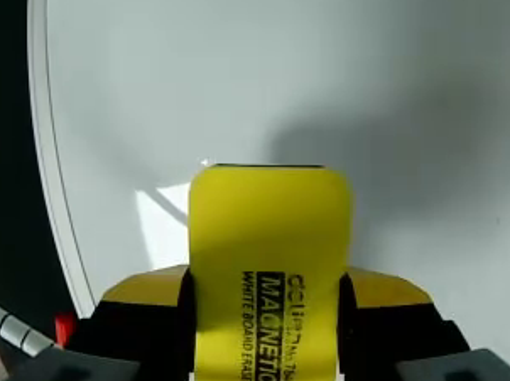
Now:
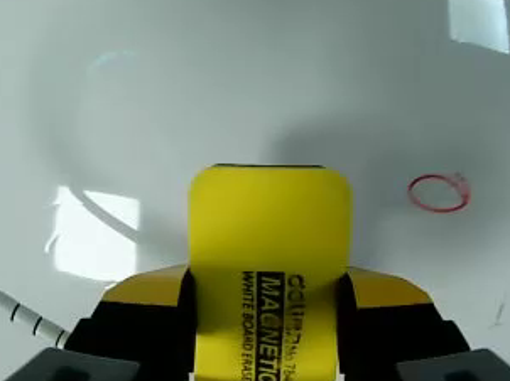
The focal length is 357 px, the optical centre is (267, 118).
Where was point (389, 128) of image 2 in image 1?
out of view
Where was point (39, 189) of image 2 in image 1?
out of view
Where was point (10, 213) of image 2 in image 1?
out of view
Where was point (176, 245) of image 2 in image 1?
out of view
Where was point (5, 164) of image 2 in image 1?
out of view
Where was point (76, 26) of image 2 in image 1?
out of view
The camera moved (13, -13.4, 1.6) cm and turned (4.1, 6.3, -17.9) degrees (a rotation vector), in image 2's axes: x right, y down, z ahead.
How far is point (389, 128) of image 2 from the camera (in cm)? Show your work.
Same point in image 1: out of view, so can't triangulate
Depth by eye ≈ 18.8 cm
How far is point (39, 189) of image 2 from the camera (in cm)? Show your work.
Same point in image 1: out of view, so can't triangulate
Depth by eye ≈ 17.5 cm
